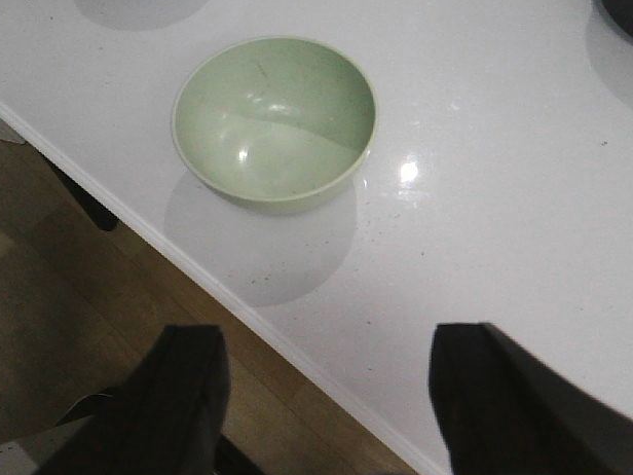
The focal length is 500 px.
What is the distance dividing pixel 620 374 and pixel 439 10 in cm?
32.2

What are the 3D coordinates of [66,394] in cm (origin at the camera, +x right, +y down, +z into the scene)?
(-50.4, 31.5, 103.6)

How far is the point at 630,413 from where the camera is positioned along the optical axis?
30.2 cm

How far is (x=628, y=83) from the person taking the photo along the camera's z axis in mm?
407

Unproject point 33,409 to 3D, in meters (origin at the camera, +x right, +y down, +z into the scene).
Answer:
(-0.563, 0.342, 1.024)

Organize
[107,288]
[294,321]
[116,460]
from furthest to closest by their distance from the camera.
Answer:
[107,288], [294,321], [116,460]

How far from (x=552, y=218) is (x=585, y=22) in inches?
7.93

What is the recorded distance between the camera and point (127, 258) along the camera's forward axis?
1157 millimetres

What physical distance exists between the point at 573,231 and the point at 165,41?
35.7cm

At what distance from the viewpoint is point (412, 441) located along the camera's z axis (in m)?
0.30

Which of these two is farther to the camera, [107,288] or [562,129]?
[107,288]

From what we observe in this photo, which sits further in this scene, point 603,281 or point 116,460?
point 603,281

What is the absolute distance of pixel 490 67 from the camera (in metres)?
0.42

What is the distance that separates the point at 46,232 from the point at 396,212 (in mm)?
1071

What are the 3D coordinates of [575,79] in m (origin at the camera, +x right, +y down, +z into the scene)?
(0.210, -0.128, 0.410)

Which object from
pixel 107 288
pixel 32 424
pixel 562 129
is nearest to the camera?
pixel 562 129

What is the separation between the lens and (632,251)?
34.6 cm

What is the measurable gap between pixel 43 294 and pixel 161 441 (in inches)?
47.15

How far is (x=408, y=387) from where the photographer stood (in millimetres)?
311

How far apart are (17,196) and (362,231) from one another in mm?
1154

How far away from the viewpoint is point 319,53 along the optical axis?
347mm

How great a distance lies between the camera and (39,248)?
46.03 inches
